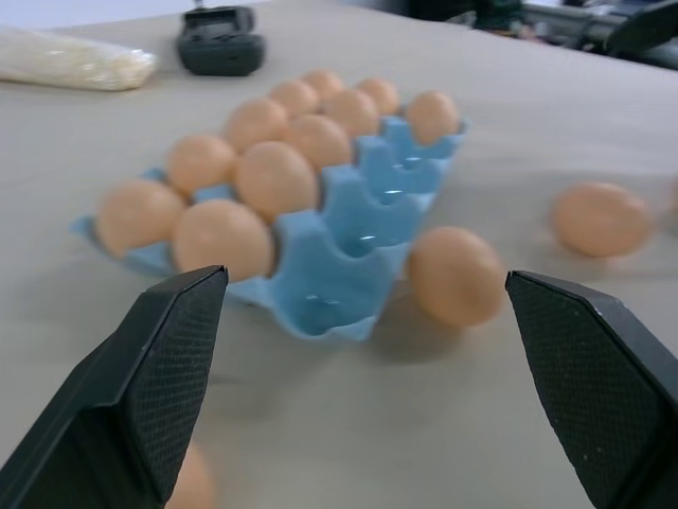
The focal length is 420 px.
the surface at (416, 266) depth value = 189 mm
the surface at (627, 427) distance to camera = 62 mm
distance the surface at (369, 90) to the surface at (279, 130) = 107 mm
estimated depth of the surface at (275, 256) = 186 mm
